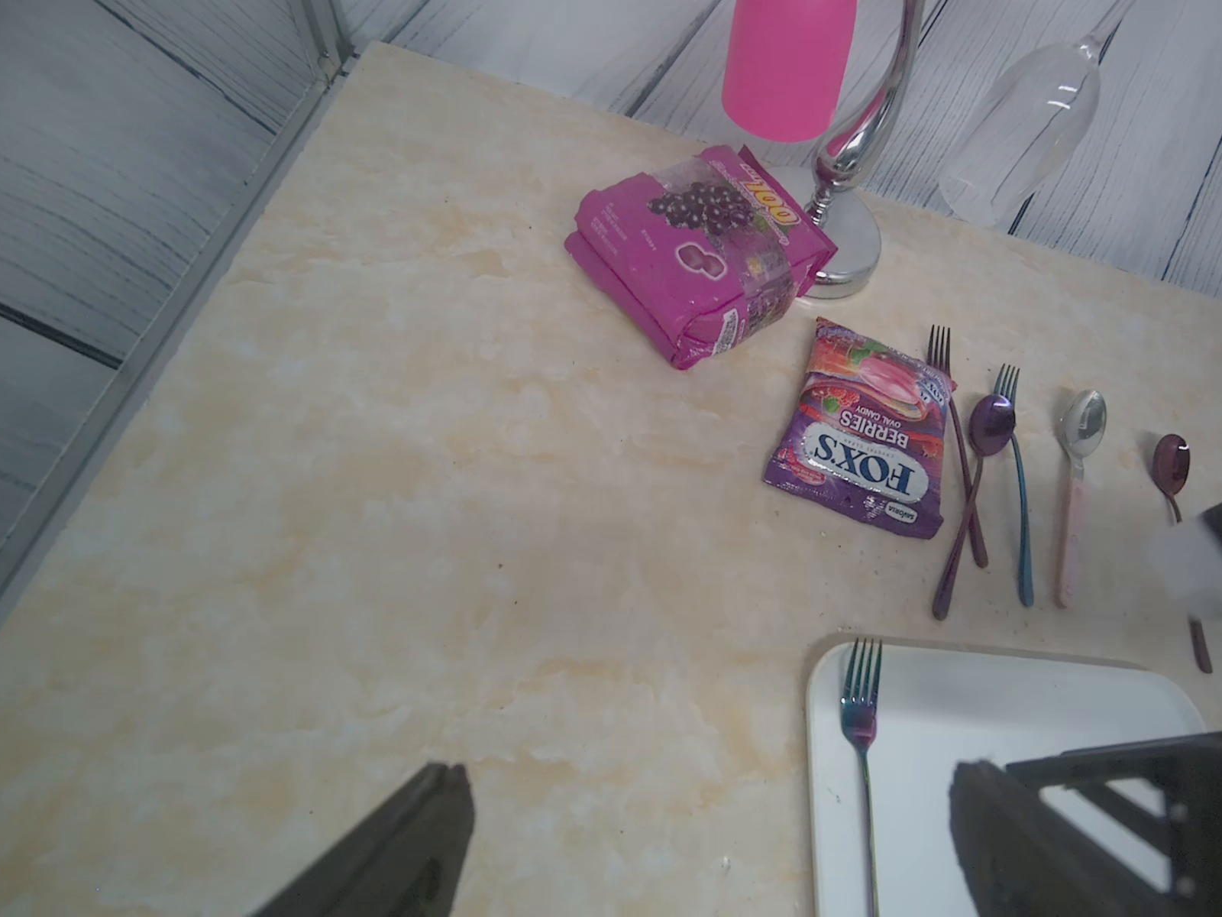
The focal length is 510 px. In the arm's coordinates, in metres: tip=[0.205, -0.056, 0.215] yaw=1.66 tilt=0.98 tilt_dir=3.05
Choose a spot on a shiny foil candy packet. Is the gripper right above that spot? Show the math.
Shiny foil candy packet: pixel (864, 445)
Spot straight below the gripper: (588, 764)
Offset right in the image ≈ 0.175 m
Offset up in the image ≈ 0.187 m
Image right, in the arm's axes = (cos(yaw), sin(yaw)) = (cos(1.66), sin(1.66)) = (-0.089, 0.996)
Image up, in the arm's axes = (-sin(yaw), cos(yaw)) = (-0.996, -0.089)
Move = offset right × image right + offset up × image up = 0.175 × (-0.089, 0.996) + 0.187 × (-0.996, -0.089) = (-0.202, 0.158) m
Target = tip + move = (0.205, -0.056) + (-0.202, 0.158) = (0.003, 0.102) m
Distance to move = √((-0.202)² + 0.158²) = 0.256 m
Lined up (within 0.02 m)? 0.256 ≥ 0.02, so no
